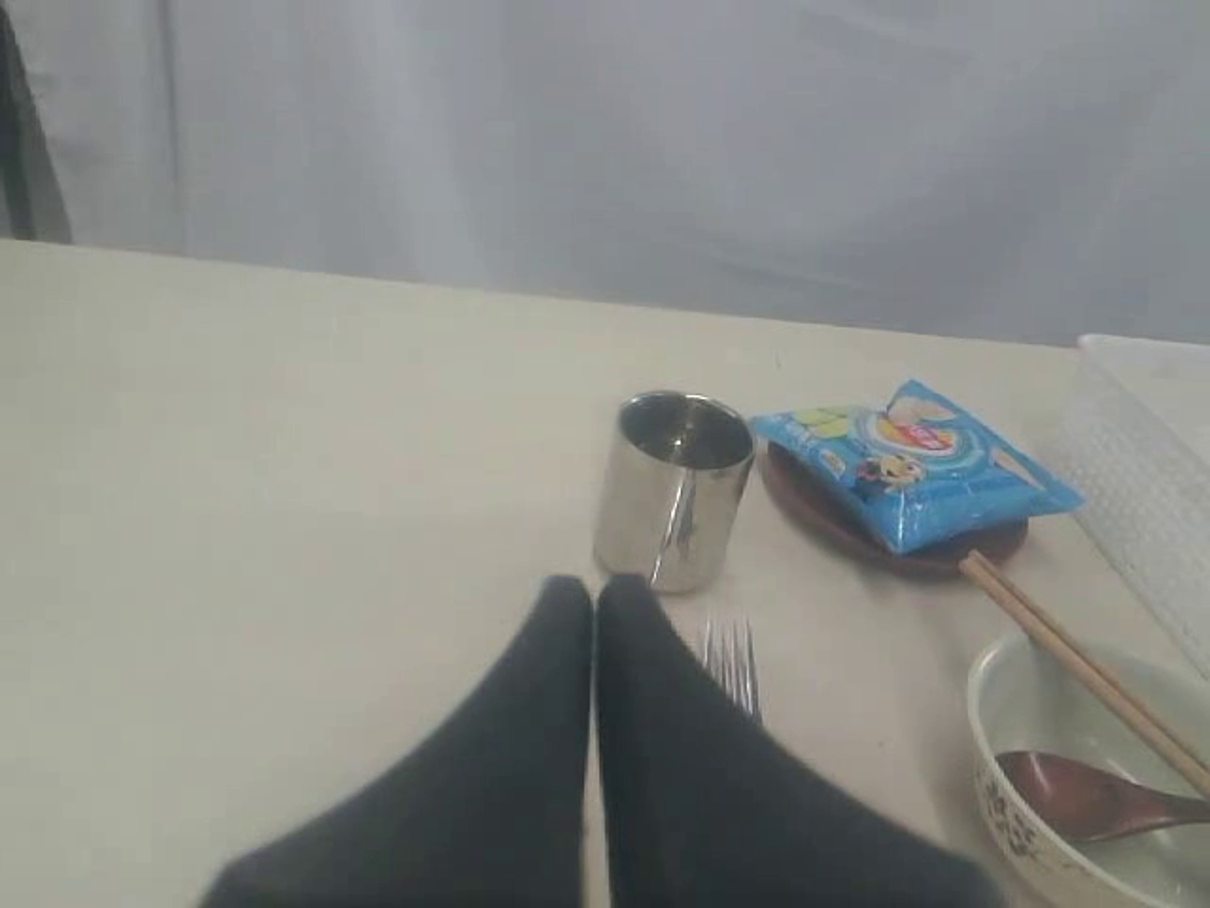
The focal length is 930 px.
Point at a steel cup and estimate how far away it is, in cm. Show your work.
Location: (675, 488)
Edge pixels: (603, 478), (738, 508)
Size in pixels = √((738 - 603)² + (508 - 478)²) = 138 px
Real size ≈ 6.6 cm
Depth = focal length · real size / size in pixels = 930 · 6.6 / 138 = 44.5 cm
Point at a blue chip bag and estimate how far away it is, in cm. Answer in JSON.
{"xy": [916, 466], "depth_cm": 50.2}
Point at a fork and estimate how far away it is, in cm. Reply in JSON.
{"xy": [732, 672], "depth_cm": 42.7}
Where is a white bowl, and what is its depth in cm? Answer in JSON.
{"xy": [1031, 710], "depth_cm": 40.4}
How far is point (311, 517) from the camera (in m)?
0.477
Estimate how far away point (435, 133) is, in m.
1.007
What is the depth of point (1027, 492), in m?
0.507
